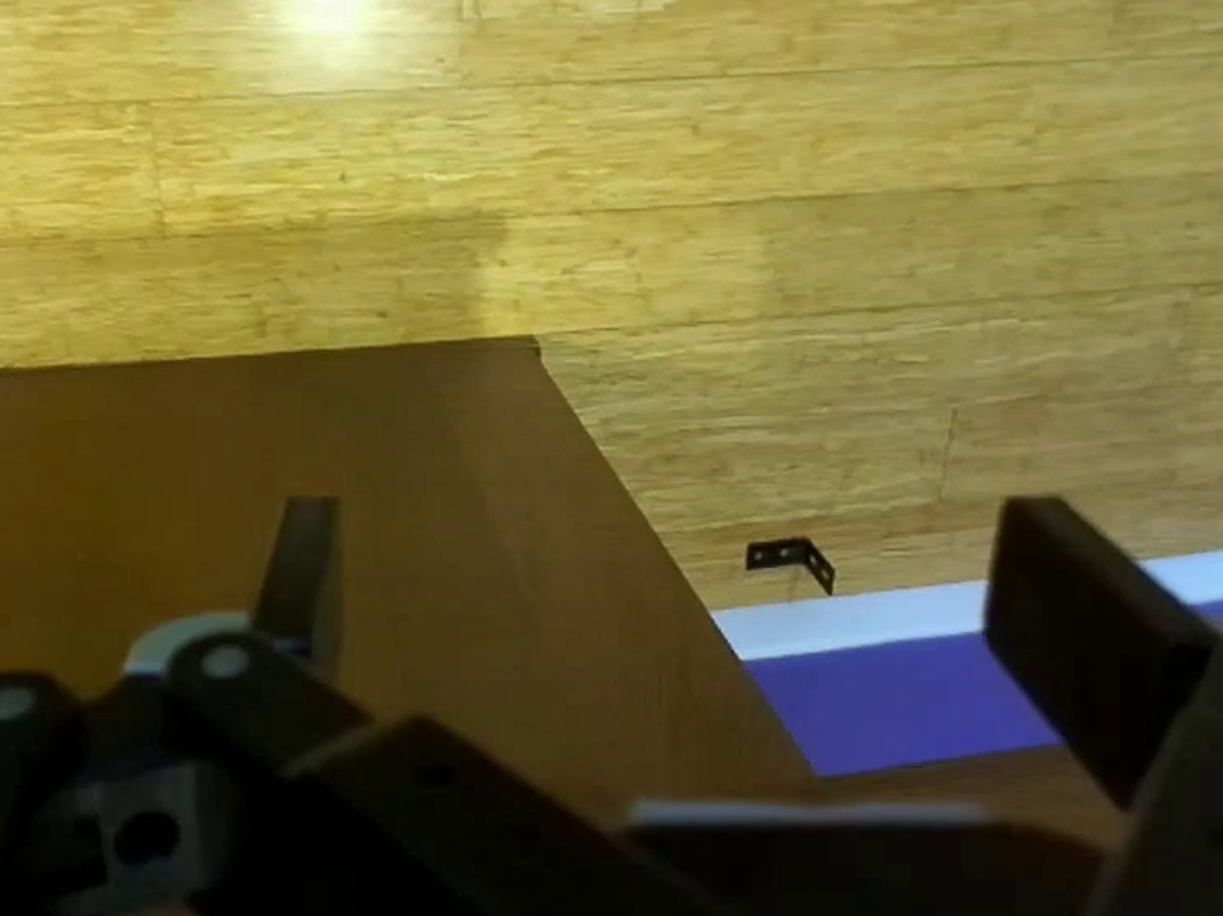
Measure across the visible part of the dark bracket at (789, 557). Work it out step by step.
Real span ≈ 12.2 cm
Opposite edges: (747, 545), (834, 571)
Span in pixels = √((834 − 747)² + (571 − 545)²) = 91 px
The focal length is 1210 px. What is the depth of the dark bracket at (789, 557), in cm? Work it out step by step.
Distance = focal length × real span / span in pixels = 1210 × 12.2 / 91 = 162.2 cm
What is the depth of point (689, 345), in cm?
144.5
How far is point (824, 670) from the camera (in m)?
1.674
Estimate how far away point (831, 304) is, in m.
1.457
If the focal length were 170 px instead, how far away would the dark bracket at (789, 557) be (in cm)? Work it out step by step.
Distance = focal length × real span / span in pixels = 170 × 12.2 / 91 = 22.8 cm
